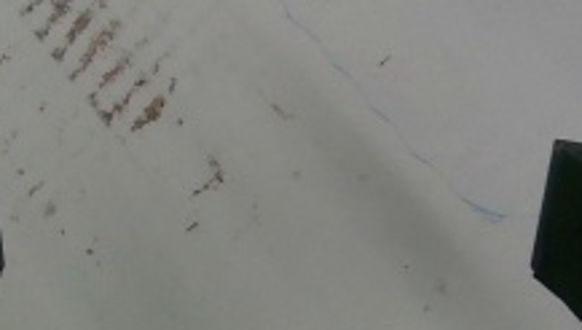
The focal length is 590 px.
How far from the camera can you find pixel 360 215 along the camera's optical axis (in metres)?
0.203

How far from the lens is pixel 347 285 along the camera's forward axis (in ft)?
0.668

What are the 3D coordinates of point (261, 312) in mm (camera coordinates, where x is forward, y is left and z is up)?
(207, 11, -51)

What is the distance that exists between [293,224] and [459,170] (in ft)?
0.188

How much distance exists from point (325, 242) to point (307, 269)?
1.1 centimetres

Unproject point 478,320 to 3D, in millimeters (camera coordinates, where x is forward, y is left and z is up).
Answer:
(199, -59, -49)

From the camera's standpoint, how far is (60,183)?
215 millimetres

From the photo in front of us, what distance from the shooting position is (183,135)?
209 millimetres

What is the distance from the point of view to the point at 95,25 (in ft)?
0.696

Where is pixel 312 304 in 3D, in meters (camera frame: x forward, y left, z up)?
(0.205, -0.006, -0.047)

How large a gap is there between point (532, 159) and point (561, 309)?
0.047m

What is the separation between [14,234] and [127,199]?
50mm

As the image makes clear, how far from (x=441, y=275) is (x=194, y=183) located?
88 millimetres

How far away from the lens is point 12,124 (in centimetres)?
21.7

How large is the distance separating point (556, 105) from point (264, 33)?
97mm

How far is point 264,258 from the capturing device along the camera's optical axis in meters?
0.206

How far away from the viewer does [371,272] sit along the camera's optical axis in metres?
0.203

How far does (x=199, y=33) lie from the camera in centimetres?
20.8
